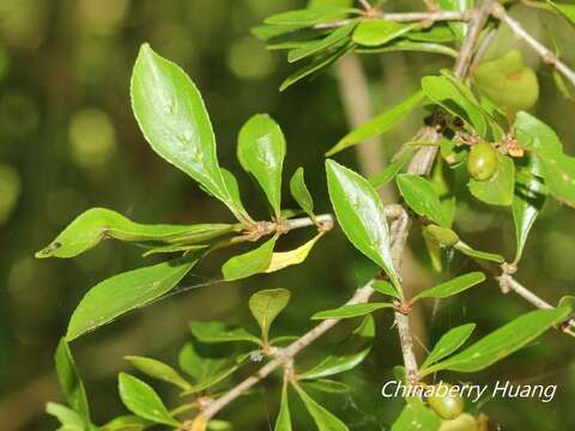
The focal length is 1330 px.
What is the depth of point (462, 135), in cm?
25.8
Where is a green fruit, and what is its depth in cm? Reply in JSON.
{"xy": [482, 162], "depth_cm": 24.4}
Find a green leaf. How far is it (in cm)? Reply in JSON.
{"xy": [125, 230], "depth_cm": 25.4}
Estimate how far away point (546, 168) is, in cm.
25.7
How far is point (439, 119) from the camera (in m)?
0.283
